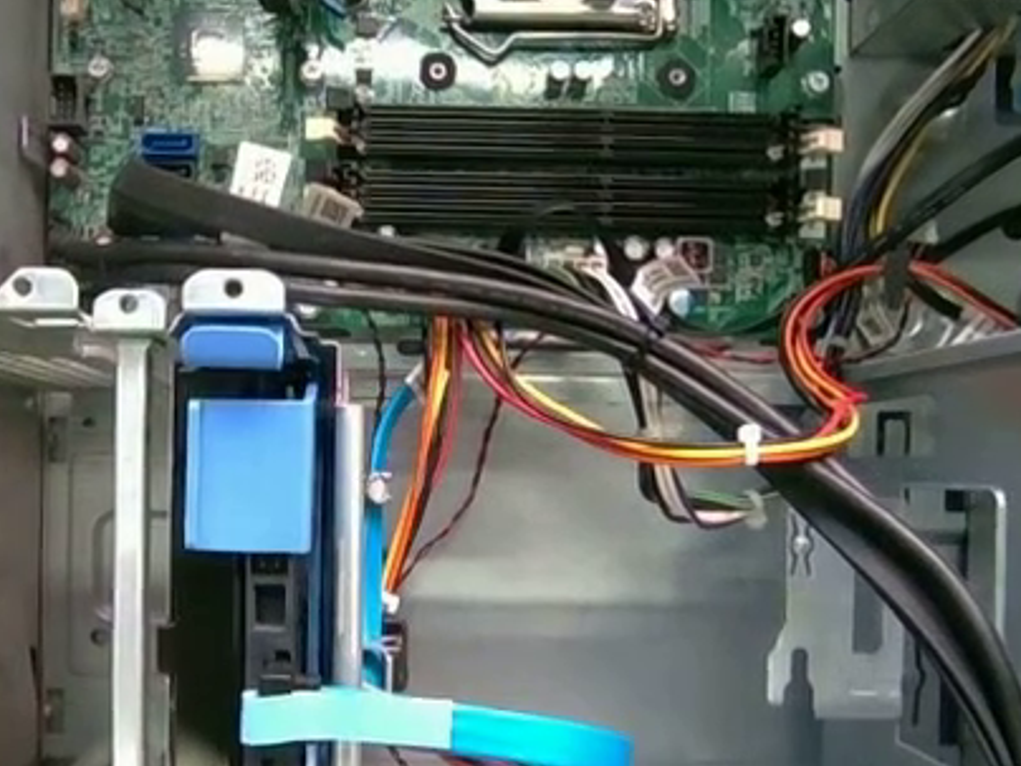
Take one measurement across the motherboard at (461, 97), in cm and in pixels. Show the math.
Real size ~ 24.3 cm
Edge pixels: (54, 97), (832, 97)
Size in pixels = 832 - 54 = 778 px
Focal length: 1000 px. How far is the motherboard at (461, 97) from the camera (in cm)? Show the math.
Distance = focal length * real size / size in pixels = 1000 * 24.3 / 778 = 31.2 cm
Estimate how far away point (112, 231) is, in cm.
30.7
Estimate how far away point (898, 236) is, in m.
0.298
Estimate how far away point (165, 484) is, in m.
0.178
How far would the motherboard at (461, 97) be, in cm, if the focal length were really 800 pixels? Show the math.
Distance = focal length * real size / size in pixels = 800 * 24.3 / 778 = 25.0 cm
